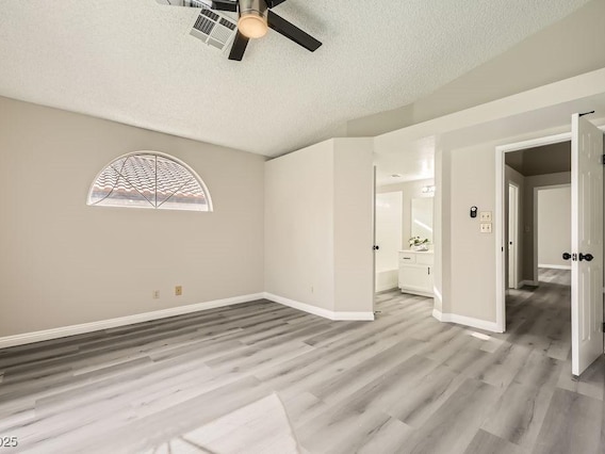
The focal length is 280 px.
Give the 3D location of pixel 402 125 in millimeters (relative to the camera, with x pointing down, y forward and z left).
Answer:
(-1414, 3871, -1376)

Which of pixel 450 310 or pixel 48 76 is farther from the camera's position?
pixel 450 310

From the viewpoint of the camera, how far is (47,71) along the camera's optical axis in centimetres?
254

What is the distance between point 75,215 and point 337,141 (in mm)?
3475

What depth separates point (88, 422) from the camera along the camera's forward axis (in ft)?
5.77

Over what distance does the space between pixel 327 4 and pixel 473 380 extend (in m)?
3.28

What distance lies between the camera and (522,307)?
452 centimetres

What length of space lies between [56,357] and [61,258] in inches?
44.3

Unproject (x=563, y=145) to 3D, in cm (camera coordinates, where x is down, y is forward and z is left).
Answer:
(-162, 559, -517)

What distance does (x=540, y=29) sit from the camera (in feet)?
9.44

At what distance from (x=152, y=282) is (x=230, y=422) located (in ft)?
8.88

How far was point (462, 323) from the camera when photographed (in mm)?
3698

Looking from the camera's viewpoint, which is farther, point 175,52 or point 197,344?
point 197,344

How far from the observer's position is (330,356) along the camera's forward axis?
107 inches

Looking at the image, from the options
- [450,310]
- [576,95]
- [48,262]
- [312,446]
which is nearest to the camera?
[312,446]

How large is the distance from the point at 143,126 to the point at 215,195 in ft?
4.55

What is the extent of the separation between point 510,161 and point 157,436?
693 centimetres

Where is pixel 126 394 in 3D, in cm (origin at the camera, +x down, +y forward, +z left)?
(127, 207, 134)

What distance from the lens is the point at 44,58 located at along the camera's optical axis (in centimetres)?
238

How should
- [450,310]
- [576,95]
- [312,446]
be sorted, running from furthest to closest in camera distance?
[450,310], [576,95], [312,446]

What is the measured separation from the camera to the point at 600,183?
2763mm

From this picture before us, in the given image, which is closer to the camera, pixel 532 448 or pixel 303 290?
pixel 532 448

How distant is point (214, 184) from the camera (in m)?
4.52
